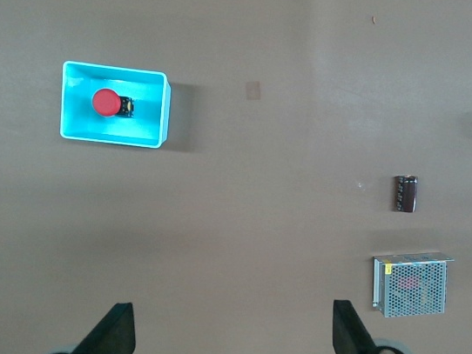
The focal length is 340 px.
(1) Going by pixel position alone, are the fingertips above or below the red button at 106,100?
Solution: below
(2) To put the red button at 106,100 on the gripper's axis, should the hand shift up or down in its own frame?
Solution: up
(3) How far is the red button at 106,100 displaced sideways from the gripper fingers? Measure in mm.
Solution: 201 mm to the left
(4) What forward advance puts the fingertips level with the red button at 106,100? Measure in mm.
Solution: 322 mm
